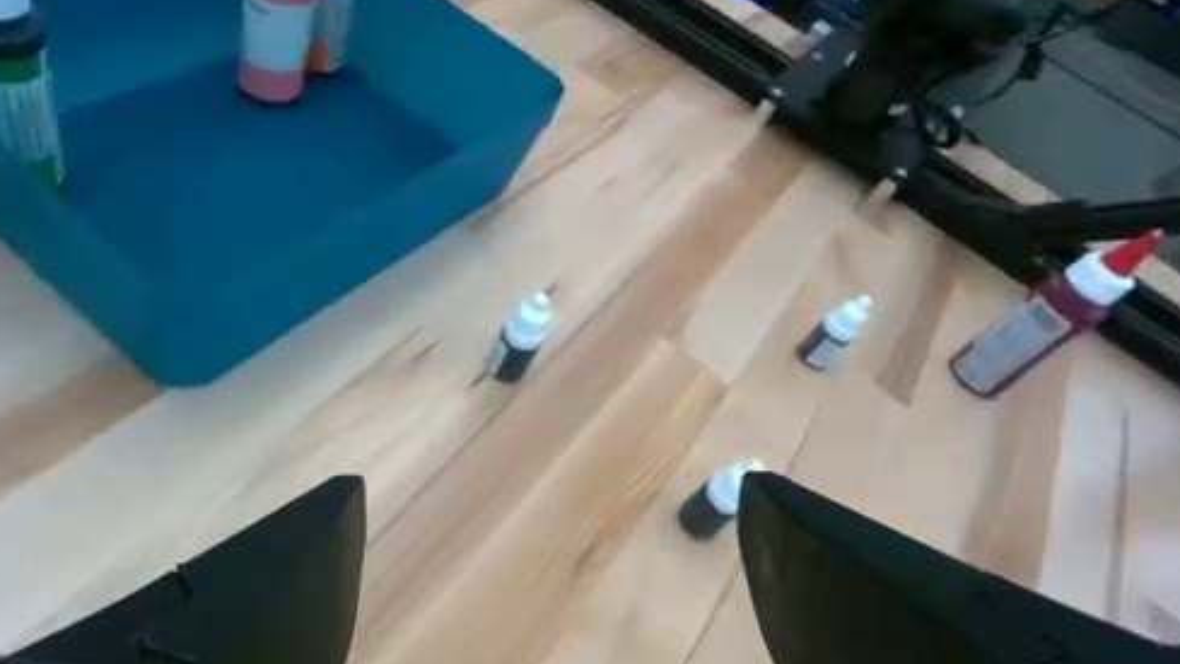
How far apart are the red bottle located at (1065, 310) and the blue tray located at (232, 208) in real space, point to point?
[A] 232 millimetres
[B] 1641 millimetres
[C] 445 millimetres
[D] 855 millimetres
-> C
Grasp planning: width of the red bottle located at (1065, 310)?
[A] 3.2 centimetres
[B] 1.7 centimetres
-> A
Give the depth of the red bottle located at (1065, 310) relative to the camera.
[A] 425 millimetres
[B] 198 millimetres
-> A
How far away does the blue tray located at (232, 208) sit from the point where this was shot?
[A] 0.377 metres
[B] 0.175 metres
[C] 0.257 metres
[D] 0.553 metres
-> A
